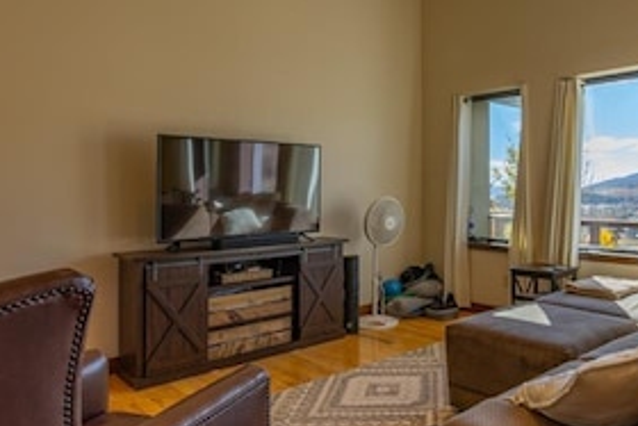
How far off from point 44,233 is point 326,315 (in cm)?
182

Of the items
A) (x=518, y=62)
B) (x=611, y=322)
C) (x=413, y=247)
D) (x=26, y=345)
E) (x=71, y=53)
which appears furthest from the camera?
(x=413, y=247)

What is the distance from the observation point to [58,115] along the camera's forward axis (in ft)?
12.0

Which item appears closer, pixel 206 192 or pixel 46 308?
pixel 46 308

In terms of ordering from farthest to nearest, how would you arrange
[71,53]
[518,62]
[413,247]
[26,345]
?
[413,247] → [518,62] → [71,53] → [26,345]

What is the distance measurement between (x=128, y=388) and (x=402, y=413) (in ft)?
5.34

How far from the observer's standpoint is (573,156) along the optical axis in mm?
4073

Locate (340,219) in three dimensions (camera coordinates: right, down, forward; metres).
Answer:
(0.25, 0.06, 4.90)

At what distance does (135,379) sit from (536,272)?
272cm

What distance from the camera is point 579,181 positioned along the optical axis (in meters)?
4.07

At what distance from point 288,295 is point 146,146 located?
132 cm

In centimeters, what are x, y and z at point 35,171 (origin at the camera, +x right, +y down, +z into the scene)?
(-147, -22, 359)

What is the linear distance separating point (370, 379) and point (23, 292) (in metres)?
2.65

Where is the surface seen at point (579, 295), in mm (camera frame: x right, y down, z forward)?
(1717, 538, 3396)

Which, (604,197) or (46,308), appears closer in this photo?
(46,308)

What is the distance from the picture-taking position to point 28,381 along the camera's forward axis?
1.00 m

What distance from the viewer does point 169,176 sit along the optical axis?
148 inches

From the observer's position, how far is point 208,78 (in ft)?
13.7

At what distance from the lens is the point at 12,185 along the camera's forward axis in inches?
139

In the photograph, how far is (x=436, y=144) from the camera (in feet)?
17.3

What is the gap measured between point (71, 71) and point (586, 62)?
343 cm

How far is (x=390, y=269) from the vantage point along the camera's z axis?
17.2ft
